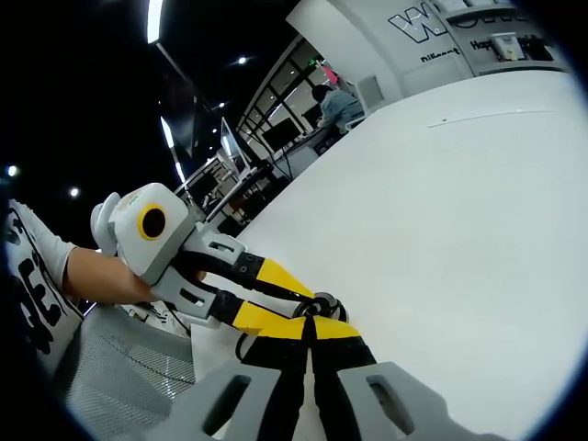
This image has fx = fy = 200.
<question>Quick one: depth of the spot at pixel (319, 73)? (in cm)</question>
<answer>279.7 cm</answer>
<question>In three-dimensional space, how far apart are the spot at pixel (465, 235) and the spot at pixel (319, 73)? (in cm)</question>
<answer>391.1 cm</answer>
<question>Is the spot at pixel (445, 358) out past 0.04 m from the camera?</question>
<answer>yes</answer>
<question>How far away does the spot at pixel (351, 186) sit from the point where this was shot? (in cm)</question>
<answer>31.7 cm</answer>
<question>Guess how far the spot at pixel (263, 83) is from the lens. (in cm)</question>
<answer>334.8 cm</answer>
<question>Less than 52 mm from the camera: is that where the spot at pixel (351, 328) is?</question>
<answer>no</answer>
